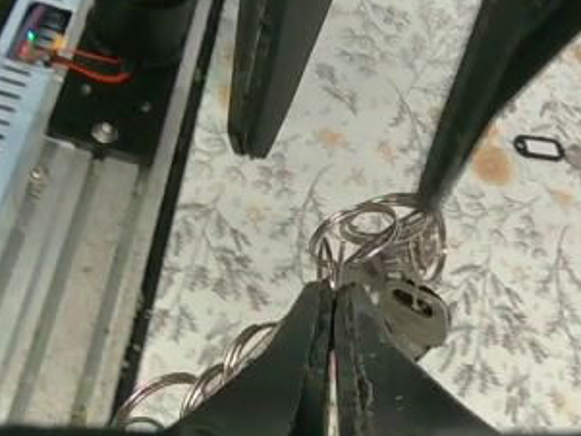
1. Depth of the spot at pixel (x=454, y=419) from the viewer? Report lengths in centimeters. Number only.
8.1
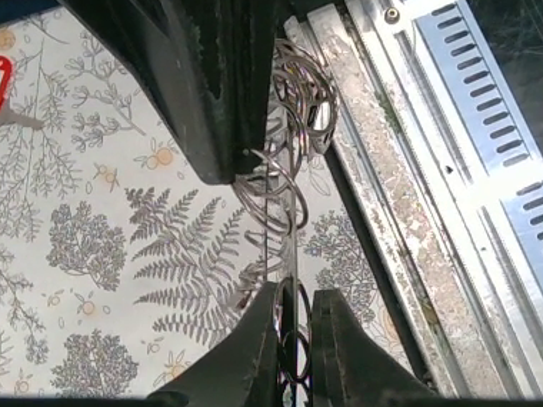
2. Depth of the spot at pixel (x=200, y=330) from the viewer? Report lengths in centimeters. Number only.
38.7
